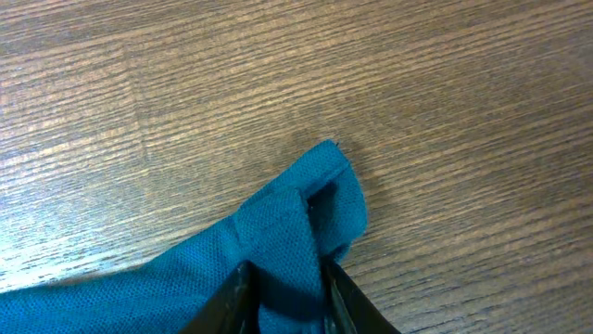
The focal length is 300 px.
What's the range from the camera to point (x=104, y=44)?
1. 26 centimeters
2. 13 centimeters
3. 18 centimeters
2
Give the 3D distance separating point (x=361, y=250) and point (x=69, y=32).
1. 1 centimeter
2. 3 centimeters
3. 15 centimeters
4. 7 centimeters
3
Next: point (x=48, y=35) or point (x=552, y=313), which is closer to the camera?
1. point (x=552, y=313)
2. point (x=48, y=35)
1
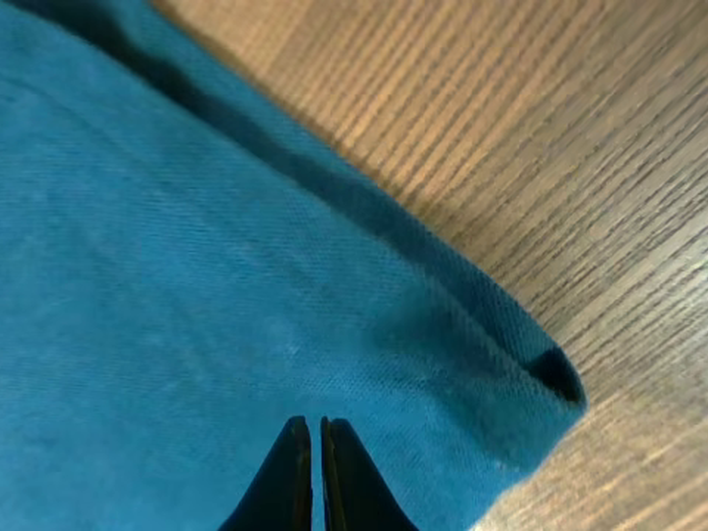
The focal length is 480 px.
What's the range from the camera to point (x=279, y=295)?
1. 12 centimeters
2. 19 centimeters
1
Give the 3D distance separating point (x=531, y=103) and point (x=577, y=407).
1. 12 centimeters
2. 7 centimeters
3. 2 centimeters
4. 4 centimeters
2
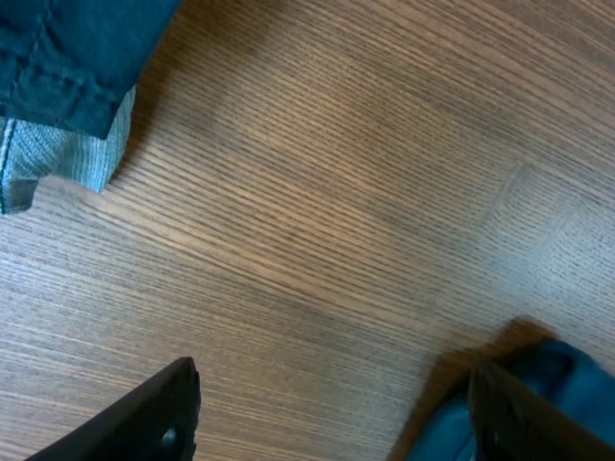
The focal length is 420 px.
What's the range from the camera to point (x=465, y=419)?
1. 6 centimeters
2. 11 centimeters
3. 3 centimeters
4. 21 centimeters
4
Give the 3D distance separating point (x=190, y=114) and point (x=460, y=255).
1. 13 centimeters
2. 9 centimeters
1
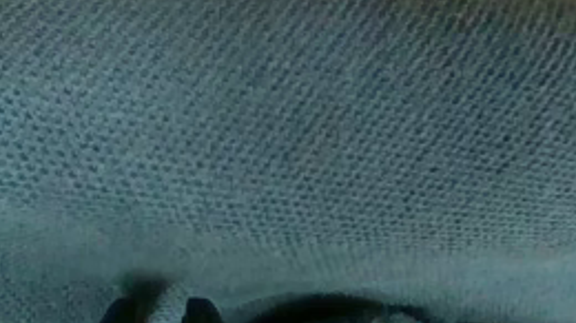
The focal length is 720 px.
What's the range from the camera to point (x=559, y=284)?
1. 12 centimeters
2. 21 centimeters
1
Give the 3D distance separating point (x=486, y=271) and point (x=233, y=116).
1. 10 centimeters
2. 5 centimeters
2
